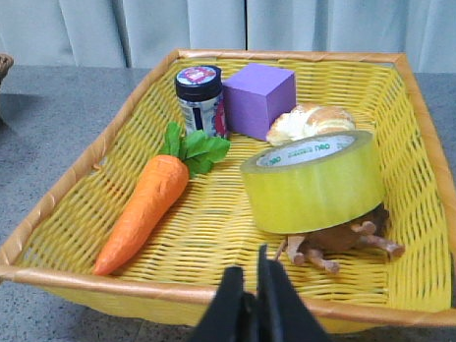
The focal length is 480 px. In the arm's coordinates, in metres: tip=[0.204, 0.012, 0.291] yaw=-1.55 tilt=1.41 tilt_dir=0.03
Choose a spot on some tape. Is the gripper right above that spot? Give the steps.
Tape: at (319, 181)
Going straight down, the gripper lands: below the image
Gap right in the image ≈ 0.044 m
Gap up in the image ≈ 0.209 m
Image right, in the arm's axes = (cos(yaw), sin(yaw)) = (cos(-1.55), sin(-1.55)) = (0.021, -1.000)
Image up, in the arm's axes = (-sin(yaw), cos(yaw)) = (1.000, 0.021)
Move = gap right × image right + gap up × image up = 0.044 × (0.021, -1.000) + 0.209 × (1.000, 0.021) = (0.210, -0.040) m
Goal = tip + move = (0.204, 0.012) + (0.210, -0.040) = (0.414, -0.028) m
Length of the move = √(0.210² + (-0.040)²) = 0.214 m
Lined up (within 0.02 m)? 0.214 ≥ 0.02, so no
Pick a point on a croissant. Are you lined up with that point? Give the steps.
Croissant: at (309, 119)
Going straight down, the gripper lands: below the image
Gap right in the image ≈ 0.054 m
Gap up in the image ≈ 0.364 m
Image right, in the arm's axes = (cos(yaw), sin(yaw)) = (cos(-1.55), sin(-1.55)) = (0.021, -1.000)
Image up, in the arm's axes = (-sin(yaw), cos(yaw)) = (1.000, 0.021)
Move = gap right × image right + gap up × image up = 0.054 × (0.021, -1.000) + 0.364 × (1.000, 0.021) = (0.365, -0.046) m
Goal = tip + move = (0.204, 0.012) + (0.365, -0.046) = (0.569, -0.034) m
Length of the move = √(0.365² + (-0.046)²) = 0.368 m
Lined up (within 0.02 m)? 0.368 ≥ 0.02, so no
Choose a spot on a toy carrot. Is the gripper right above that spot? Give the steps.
Toy carrot: at (186, 156)
Going straight down, the gripper lands: below the image
Gap right in the image ≈ -0.070 m
Gap up in the image ≈ 0.333 m
Image right, in the arm's axes = (cos(yaw), sin(yaw)) = (cos(-1.55), sin(-1.55)) = (0.021, -1.000)
Image up, in the arm's axes = (-sin(yaw), cos(yaw)) = (1.000, 0.021)
Move = gap right × image right + gap up × image up = -0.070 × (0.021, -1.000) + 0.333 × (1.000, 0.021) = (0.332, 0.077) m
Goal = tip + move = (0.204, 0.012) + (0.332, 0.077) = (0.536, 0.089) m
Length of the move = √(0.332² + 0.077²) = 0.341 m
Lined up (within 0.02 m)? 0.341 ≥ 0.02, so no
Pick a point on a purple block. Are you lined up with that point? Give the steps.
Purple block: at (260, 91)
Going straight down, the gripper lands: below the image
Gap right in the image ≈ 0.006 m
Gap up in the image ≈ 0.390 m
Image right, in the arm's axes = (cos(yaw), sin(yaw)) = (cos(-1.55), sin(-1.55)) = (0.021, -1.000)
Image up, in the arm's axes = (-sin(yaw), cos(yaw)) = (1.000, 0.021)
Move = gap right × image right + gap up × image up = 0.006 × (0.021, -1.000) + 0.390 × (1.000, 0.021) = (0.390, 0.002) m
Goal = tip + move = (0.204, 0.012) + (0.390, 0.002) = (0.594, 0.014) m
Length of the move = √(0.390² + 0.002²) = 0.390 m
Lined up (within 0.02 m)? 0.390 ≥ 0.02, so no
